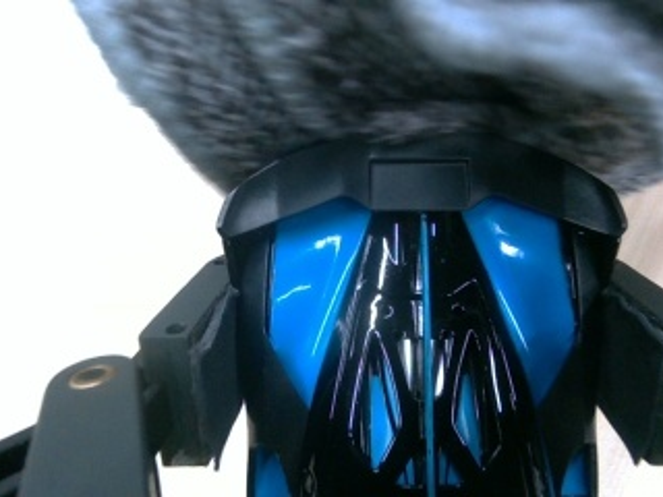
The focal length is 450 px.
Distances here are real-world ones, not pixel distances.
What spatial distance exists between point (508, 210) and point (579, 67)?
27 millimetres

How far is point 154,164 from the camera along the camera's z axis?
228 millimetres

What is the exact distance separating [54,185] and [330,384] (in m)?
0.20

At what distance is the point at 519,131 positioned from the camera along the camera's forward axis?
7.5 cm

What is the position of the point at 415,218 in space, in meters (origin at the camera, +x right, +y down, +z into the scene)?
(0.014, -0.005, 0.075)

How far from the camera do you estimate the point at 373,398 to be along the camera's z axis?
0.07 metres

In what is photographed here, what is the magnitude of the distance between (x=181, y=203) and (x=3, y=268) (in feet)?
0.25

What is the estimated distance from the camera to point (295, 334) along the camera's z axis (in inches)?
3.02

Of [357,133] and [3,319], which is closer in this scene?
[357,133]

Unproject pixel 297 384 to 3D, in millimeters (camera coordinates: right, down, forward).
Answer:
(-6, 23, 76)

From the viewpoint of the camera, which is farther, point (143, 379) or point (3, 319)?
point (3, 319)

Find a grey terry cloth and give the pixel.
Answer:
(425, 71)

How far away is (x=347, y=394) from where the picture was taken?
0.07m

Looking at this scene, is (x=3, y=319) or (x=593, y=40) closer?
(x=593, y=40)

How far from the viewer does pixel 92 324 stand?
0.618 feet

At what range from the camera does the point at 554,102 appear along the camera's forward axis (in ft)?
0.26

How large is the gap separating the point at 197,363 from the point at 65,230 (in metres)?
0.17

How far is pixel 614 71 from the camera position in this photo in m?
0.07
